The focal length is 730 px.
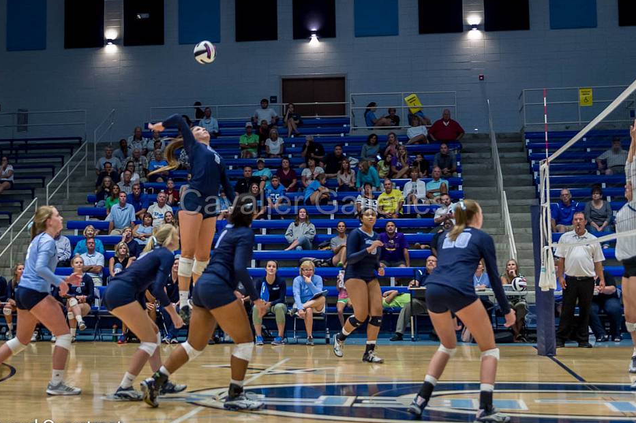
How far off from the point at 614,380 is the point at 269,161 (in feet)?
39.5

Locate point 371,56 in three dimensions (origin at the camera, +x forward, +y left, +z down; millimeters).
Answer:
(21944, -1629, -4683)

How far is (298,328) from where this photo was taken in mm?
14047

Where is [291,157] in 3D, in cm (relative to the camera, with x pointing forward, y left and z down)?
(1940, 71, -144)

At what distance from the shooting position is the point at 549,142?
1901 centimetres

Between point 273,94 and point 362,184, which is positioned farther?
point 273,94

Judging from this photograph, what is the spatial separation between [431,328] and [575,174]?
4698 millimetres

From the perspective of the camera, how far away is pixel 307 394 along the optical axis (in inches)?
290

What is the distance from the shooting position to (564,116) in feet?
68.6

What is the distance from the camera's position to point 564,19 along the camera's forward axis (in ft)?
70.0

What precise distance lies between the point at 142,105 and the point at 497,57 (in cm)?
1093

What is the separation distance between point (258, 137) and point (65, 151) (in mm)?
6303

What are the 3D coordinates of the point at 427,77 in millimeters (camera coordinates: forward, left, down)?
(21709, -3283, -4018)

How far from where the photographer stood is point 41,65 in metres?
23.2

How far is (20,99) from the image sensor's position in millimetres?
23101

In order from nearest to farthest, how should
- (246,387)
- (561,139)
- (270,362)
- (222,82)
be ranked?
(246,387) → (270,362) → (561,139) → (222,82)

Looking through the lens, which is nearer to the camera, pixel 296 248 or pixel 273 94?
pixel 296 248

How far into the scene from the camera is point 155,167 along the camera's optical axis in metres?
18.0

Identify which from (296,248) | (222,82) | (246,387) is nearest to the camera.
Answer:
(246,387)

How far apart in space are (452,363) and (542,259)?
75.9 inches

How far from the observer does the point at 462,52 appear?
2164 centimetres

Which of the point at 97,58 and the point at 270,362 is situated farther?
the point at 97,58

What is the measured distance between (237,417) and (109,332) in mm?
9253
